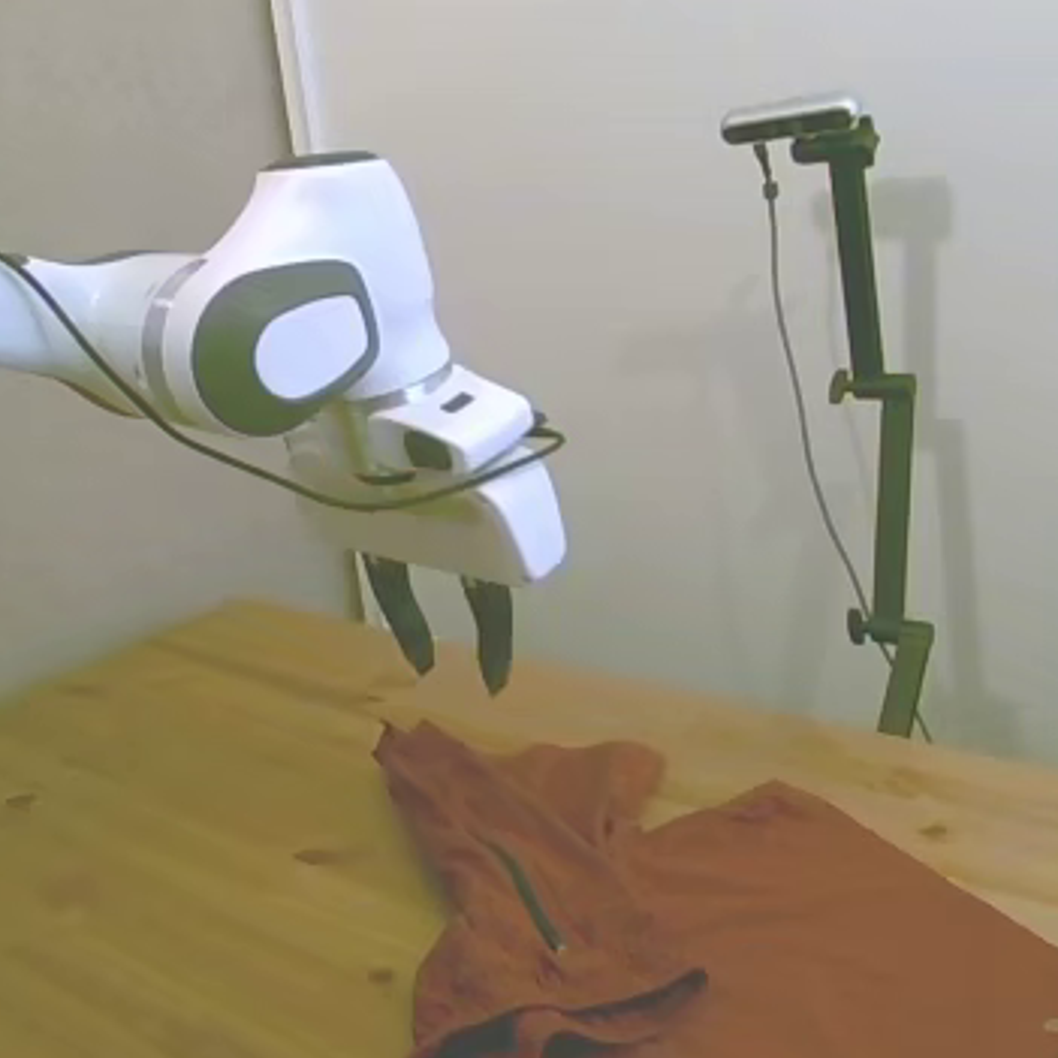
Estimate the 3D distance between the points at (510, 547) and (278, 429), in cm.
14.9
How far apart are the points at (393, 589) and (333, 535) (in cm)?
5.2
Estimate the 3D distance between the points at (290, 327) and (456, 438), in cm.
11.3
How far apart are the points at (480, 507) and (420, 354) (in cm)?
9.2
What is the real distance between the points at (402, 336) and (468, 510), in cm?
10.7
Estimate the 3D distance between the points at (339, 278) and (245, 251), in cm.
4.8
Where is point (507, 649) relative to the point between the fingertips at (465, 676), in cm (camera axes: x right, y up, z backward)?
2.5, 2.3, 3.6
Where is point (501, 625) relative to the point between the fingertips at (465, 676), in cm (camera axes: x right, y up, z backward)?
2.0, 4.0, 5.0
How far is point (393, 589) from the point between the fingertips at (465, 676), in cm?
7.5
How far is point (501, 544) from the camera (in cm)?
67.3
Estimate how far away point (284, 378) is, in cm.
59.2
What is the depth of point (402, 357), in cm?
65.8
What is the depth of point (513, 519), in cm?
65.1
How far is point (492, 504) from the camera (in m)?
0.653
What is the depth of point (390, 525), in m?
0.733
